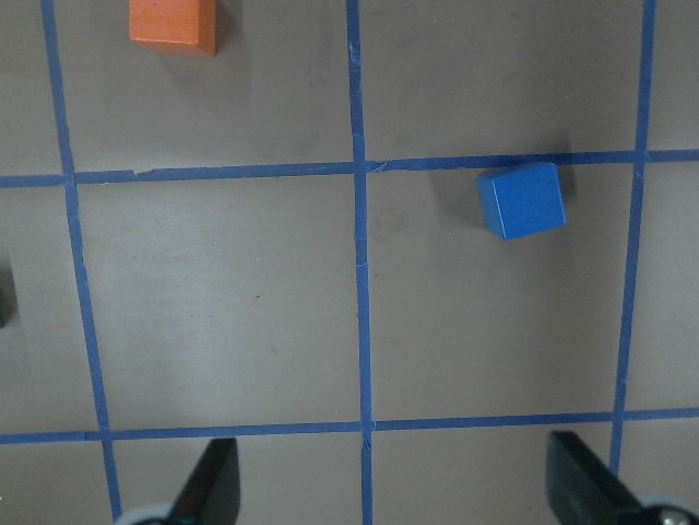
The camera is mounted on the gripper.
Q1. Please find the distance between the blue block and the gripper's fingertips. A rough figure will do. Use a full sentence.
A1. The distance separating the blue block from the fingertips is 275 mm.

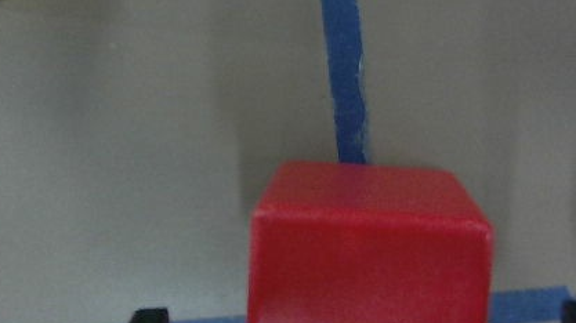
Q2. Please find the distance between the red block and the gripper's fingertips. A rough figure will do. Use a full sentence.
A2. The distance separating the red block from the fingertips is 36 mm.

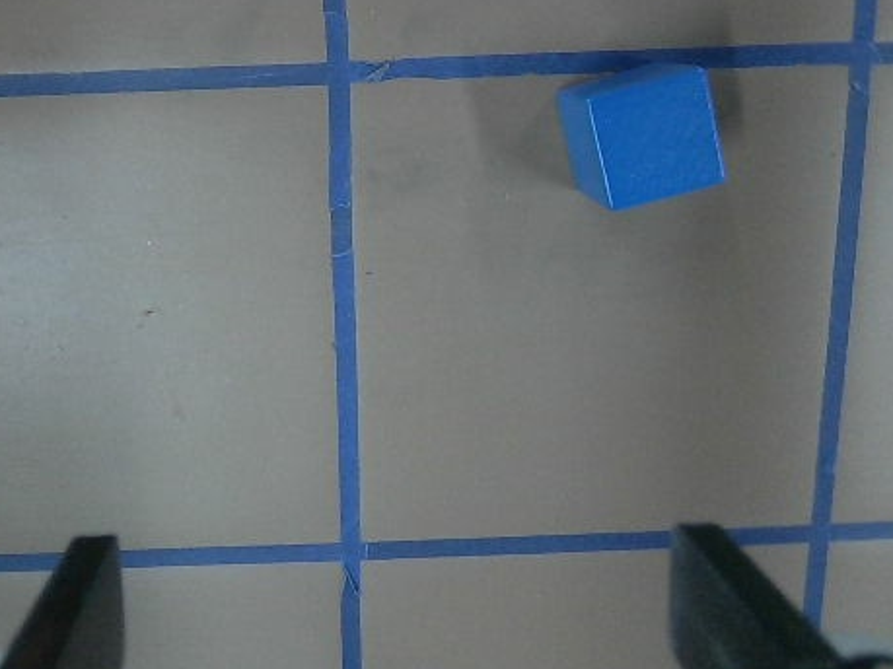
Q3. Please find the distance between the blue block and the gripper's fingertips. A rough figure will do. Use a full sentence.
A3. The distance separating the blue block from the fingertips is 255 mm.

